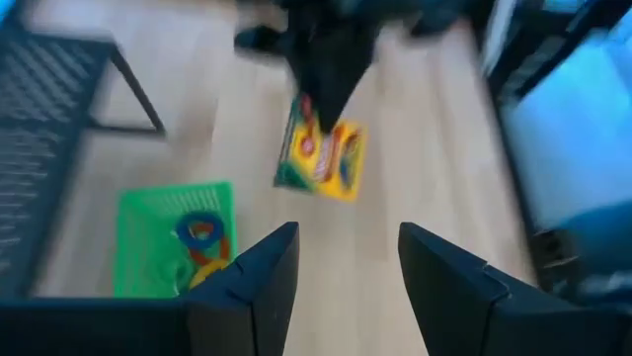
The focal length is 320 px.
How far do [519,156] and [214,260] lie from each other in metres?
0.440

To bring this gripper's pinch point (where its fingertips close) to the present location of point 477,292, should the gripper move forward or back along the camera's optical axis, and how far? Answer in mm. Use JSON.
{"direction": "back", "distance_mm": 47}

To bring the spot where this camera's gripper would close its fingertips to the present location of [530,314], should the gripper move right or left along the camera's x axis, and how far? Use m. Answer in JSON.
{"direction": "right", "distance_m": 0.023}

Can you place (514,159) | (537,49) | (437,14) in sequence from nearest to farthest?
(437,14), (514,159), (537,49)

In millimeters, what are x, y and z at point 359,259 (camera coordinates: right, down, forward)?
(48, 92, 375)

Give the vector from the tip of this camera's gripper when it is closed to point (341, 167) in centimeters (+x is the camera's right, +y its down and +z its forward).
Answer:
(1.1, -3.2, 18.9)

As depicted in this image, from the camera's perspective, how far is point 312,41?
9.42 inches

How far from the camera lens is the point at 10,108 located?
8.97 inches

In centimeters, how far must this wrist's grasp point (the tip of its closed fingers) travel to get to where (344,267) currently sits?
27.2

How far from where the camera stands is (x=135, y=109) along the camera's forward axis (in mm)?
410

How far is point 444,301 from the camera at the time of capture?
75mm

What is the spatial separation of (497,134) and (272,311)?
1.649ft

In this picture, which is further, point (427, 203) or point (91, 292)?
point (427, 203)

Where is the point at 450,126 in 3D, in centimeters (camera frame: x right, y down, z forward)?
(19.5, -8.1, 47.1)

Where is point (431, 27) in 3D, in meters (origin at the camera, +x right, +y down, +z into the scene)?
(0.081, -0.112, 0.230)

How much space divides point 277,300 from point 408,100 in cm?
45.2

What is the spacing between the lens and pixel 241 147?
410 millimetres

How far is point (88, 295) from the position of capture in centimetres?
32.2

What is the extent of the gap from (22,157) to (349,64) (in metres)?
0.239

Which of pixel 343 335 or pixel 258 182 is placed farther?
pixel 258 182

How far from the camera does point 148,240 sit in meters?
0.346

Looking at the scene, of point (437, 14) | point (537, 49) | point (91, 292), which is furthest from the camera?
point (537, 49)

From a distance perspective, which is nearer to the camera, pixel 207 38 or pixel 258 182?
pixel 258 182

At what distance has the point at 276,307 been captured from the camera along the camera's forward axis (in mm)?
73

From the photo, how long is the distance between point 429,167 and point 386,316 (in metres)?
0.203

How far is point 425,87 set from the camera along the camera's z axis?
1.613 feet

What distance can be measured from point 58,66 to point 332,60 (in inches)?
8.37
